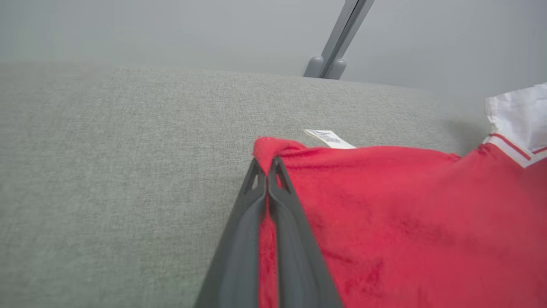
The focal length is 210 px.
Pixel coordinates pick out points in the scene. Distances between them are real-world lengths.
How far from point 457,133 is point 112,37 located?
0.66 meters

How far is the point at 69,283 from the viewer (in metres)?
0.10

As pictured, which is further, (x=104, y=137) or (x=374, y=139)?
(x=374, y=139)

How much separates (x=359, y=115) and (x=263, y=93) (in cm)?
11.4

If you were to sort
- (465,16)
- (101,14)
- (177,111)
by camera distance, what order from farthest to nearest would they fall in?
1. (465,16)
2. (101,14)
3. (177,111)

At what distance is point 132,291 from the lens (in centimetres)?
10.9

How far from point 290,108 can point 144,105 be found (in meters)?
0.14

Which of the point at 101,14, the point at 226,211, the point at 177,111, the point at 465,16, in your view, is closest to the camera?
the point at 226,211

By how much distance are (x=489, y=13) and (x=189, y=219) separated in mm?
788

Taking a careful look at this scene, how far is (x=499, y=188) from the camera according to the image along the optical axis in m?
0.21

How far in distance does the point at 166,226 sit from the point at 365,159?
162mm

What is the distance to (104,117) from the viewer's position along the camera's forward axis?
0.568ft

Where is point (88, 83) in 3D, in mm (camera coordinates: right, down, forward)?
(-180, -64, 198)

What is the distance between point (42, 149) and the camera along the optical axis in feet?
0.48

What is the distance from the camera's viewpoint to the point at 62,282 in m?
0.10

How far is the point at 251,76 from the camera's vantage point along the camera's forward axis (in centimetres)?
25.6

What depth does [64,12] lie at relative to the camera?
15.25 inches

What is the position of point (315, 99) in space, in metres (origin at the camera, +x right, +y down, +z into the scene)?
(0.052, -0.057, 0.248)

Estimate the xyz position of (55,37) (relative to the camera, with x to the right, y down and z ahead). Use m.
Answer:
(-0.469, -0.239, 0.423)

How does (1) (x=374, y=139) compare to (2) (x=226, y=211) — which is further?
(1) (x=374, y=139)

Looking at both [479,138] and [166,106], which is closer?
[166,106]

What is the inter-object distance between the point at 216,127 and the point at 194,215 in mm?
81

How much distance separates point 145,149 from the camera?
0.16m
